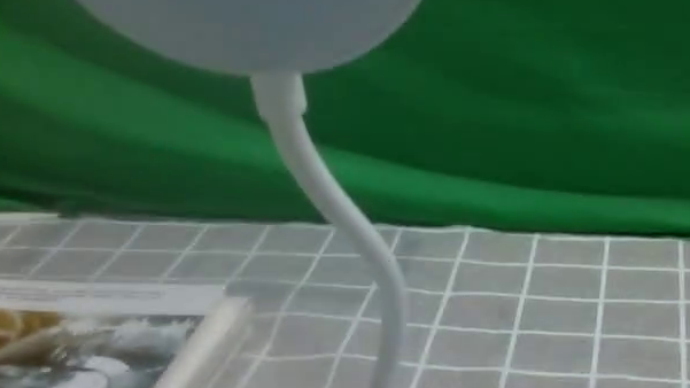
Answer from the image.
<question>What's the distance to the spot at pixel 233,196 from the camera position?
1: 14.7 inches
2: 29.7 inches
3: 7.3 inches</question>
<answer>2: 29.7 inches</answer>
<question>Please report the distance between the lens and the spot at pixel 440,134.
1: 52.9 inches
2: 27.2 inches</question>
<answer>2: 27.2 inches</answer>
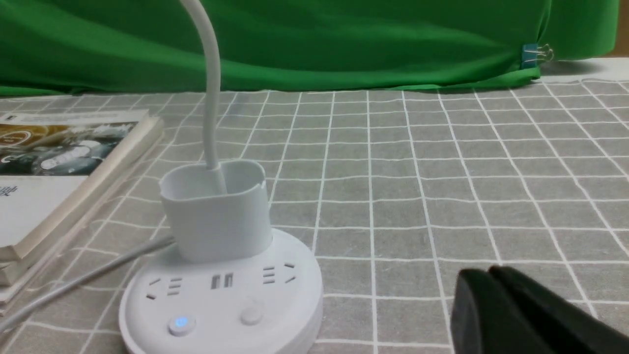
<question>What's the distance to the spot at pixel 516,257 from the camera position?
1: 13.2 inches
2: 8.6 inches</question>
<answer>1: 13.2 inches</answer>
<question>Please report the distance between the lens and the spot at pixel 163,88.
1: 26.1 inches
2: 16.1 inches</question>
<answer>1: 26.1 inches</answer>
